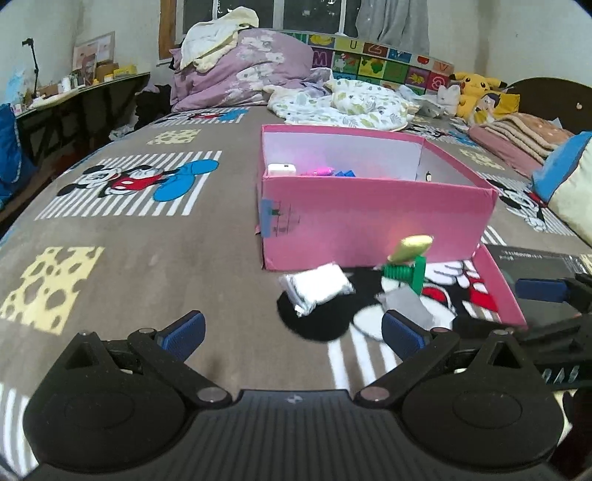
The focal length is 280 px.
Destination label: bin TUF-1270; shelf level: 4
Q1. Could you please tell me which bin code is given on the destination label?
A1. The bin code on the destination label is TUF-1270.

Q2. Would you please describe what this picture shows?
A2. A black gripper with blue pads faces an open pink box and a few small items on a bed with a cartoon-mouse cover, with rumpled bedding and a yellow plush toy behind.

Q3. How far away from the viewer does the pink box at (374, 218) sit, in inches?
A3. 10.5 inches.

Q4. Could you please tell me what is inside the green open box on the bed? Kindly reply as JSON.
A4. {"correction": "The open box is pink, not green.", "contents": "A small white item, with some bright pink and blue items"}

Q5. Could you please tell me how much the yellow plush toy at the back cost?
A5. Sorry, the photo can't show that.

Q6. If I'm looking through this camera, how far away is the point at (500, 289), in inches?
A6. 10.2 inches.

